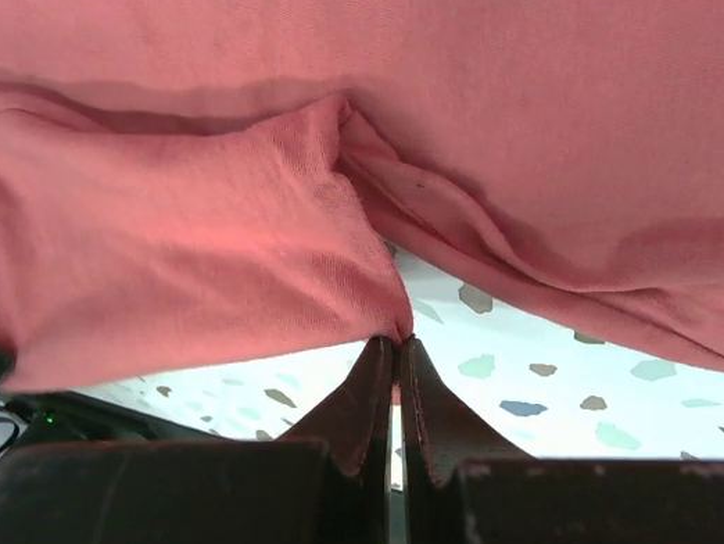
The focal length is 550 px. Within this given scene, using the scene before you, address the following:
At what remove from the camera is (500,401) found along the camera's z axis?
0.720 ft

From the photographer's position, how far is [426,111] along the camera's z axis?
138mm

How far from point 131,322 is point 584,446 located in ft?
0.603

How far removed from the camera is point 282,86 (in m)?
0.151

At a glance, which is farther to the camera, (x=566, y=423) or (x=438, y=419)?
(x=566, y=423)

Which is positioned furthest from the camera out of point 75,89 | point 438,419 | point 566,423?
point 566,423

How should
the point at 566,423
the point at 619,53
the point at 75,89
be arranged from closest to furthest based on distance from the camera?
the point at 619,53
the point at 75,89
the point at 566,423

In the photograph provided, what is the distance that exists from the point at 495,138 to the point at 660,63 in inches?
1.57

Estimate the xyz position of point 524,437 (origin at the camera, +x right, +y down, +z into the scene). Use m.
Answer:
(0.071, 0.073, 0.232)

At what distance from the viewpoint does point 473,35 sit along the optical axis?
0.120m

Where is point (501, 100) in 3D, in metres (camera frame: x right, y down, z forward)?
(0.033, -0.040, 0.127)

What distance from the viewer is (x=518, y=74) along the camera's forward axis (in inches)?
4.79

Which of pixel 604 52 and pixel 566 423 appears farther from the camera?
pixel 566 423

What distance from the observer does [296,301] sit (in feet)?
0.541

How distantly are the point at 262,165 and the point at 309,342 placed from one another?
0.053m

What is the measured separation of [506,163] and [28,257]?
7.13 inches

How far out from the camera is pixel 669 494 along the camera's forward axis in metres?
0.030

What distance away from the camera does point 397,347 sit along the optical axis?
0.442 ft

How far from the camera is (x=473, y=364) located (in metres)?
0.209

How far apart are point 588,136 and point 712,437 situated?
129 mm

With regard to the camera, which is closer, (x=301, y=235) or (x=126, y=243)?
(x=301, y=235)

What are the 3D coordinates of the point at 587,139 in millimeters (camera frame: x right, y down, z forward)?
(53, -31, 125)

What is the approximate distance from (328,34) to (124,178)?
3.17 inches
